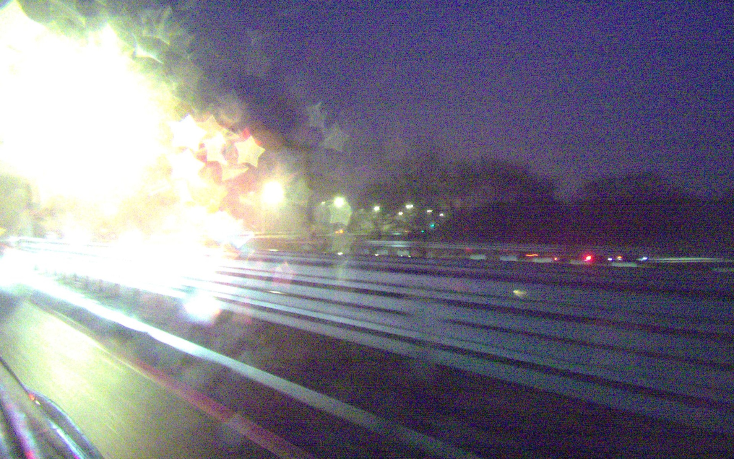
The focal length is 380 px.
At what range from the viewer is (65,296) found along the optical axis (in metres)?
8.43

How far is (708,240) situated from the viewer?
11769mm

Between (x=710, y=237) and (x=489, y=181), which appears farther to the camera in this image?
(x=489, y=181)

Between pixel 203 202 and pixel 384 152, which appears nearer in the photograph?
pixel 384 152

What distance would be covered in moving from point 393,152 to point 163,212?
64202mm

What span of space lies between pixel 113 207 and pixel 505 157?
116 ft

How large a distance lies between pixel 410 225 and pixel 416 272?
781 inches

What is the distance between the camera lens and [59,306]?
7.42 meters

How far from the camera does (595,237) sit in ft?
45.4

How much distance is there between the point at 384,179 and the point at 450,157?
575 centimetres

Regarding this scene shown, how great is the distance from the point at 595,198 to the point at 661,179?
7851mm

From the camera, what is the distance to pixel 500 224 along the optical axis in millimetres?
31920

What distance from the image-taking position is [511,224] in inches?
1254

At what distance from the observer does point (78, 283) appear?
9.53 meters

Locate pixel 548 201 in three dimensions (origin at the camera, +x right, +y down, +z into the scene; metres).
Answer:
(15.49, -2.14, 31.67)

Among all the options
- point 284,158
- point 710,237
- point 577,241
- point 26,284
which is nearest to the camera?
point 26,284

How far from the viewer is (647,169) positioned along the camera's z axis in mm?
51156

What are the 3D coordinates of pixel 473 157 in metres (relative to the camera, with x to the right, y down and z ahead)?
(9.39, -5.80, 32.02)

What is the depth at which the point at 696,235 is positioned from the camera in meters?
12.1

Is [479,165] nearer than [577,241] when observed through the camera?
No

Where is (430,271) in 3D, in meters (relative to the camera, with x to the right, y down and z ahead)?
(2.18, 1.33, 12.00)

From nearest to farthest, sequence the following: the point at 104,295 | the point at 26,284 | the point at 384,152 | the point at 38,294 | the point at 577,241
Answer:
the point at 104,295, the point at 38,294, the point at 26,284, the point at 577,241, the point at 384,152

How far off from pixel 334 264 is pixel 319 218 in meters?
11.2
